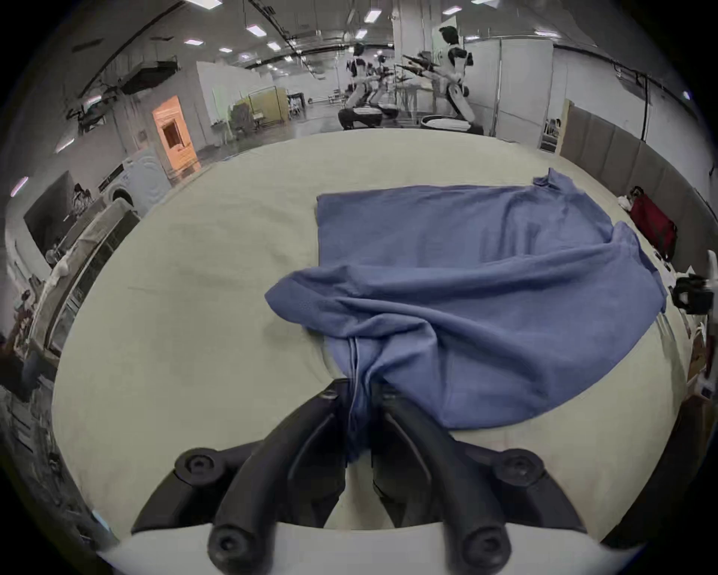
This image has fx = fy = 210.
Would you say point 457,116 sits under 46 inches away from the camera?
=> Nope
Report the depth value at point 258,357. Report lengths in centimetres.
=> About 14.9 centimetres from the camera.
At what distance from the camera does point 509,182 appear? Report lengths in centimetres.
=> Roughly 33.5 centimetres from the viewpoint.
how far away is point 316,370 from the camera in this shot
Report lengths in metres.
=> Depth: 0.142 metres.
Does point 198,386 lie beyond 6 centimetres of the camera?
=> Yep
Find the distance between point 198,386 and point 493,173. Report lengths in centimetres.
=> About 58.8 centimetres apart.
